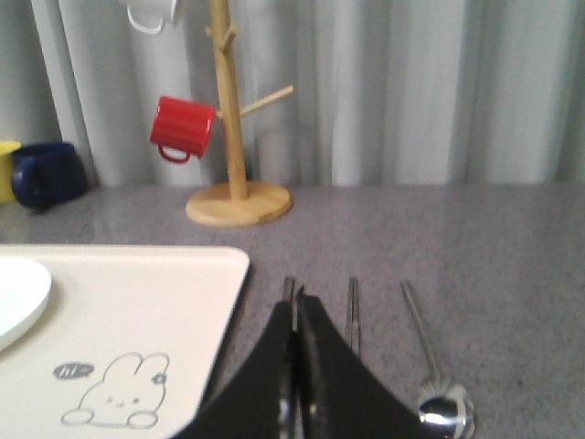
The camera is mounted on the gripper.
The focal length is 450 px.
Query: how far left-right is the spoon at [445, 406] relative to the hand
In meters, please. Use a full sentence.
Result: The left/right displacement of the spoon at [445, 406] relative to the tool tip is 0.103m right.
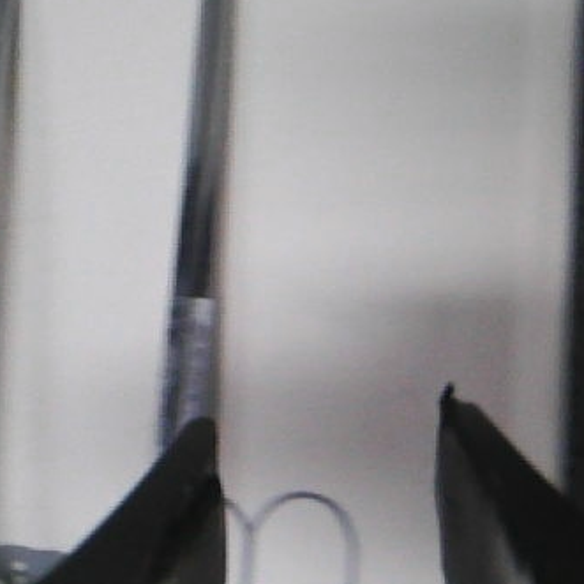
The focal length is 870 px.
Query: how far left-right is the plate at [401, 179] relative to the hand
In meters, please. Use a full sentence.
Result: The left/right displacement of the plate at [401, 179] relative to the tool tip is 0.015m right.
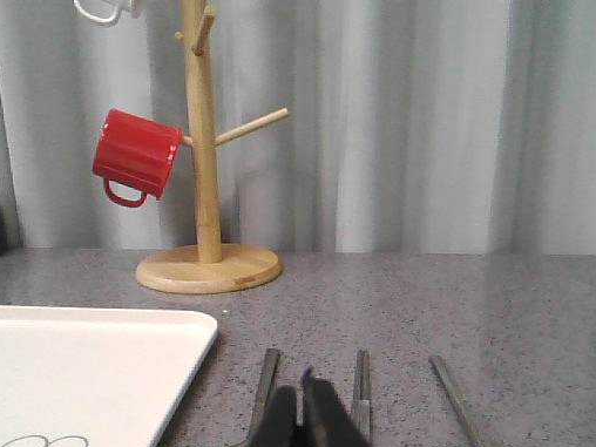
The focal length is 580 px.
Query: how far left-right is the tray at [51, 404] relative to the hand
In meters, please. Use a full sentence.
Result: The left/right displacement of the tray at [51, 404] relative to the tool tip is 0.151m left.
